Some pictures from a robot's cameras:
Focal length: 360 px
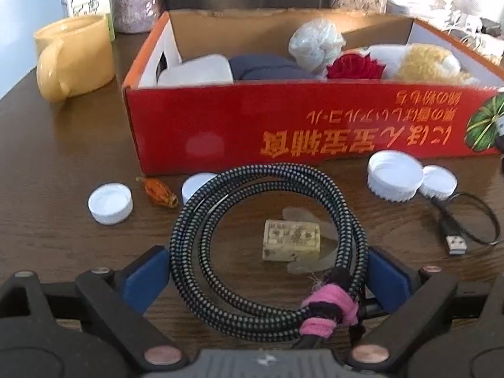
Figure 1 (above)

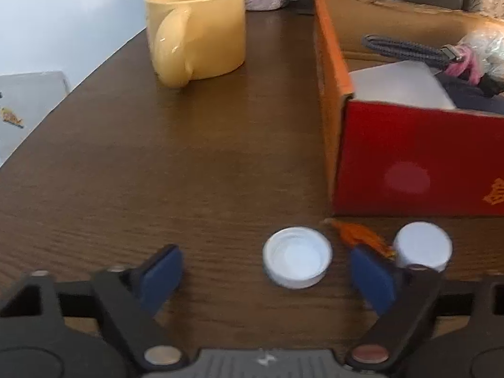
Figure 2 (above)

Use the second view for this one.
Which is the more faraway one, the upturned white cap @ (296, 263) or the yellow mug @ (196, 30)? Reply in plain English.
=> The yellow mug, by depth.
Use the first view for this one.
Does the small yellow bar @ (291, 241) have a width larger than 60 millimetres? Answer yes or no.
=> No
